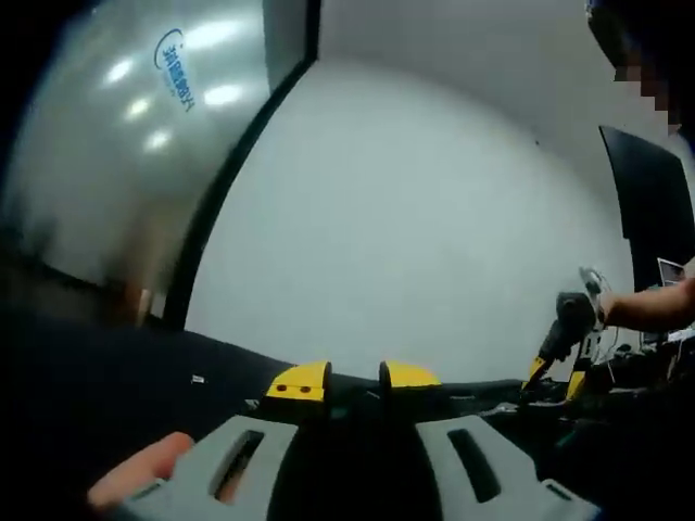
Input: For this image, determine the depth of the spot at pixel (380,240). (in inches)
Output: 28.2 inches.
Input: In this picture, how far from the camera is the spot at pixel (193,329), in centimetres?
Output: 55.2 centimetres.
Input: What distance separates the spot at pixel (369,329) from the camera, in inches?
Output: 25.3 inches.
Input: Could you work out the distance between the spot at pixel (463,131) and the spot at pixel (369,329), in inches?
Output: 40.9 inches.
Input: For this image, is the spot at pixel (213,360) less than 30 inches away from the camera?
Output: Yes.
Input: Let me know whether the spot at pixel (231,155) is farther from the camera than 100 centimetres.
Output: No.
